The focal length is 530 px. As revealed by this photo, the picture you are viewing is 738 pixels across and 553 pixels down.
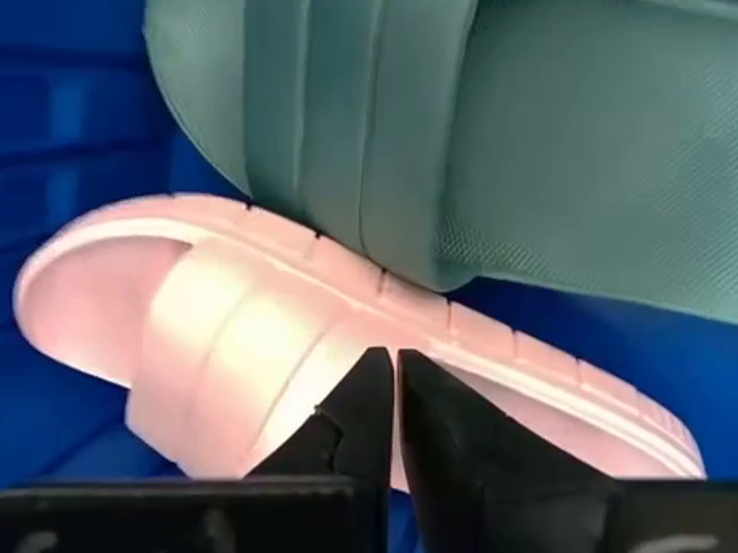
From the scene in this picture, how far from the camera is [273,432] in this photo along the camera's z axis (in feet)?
0.446

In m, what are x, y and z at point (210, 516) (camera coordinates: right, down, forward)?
(-0.011, 0.016, 0.034)

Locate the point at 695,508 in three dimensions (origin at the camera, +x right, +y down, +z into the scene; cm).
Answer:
(2.2, 1.6, 3.6)

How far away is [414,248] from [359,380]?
7.8cm

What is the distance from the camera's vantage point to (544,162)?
0.504ft

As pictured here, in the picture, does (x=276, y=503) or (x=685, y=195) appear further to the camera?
(x=685, y=195)

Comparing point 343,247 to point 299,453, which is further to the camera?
point 343,247

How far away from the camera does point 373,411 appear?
0.247 feet

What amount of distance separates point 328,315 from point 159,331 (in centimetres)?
4.9

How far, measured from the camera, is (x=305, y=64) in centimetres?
15.5

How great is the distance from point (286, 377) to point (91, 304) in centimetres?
7.2

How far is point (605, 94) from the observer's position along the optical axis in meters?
0.144

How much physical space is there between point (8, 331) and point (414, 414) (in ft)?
0.516

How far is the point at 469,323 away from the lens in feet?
0.520

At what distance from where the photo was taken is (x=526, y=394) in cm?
14.2

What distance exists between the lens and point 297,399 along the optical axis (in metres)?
0.135
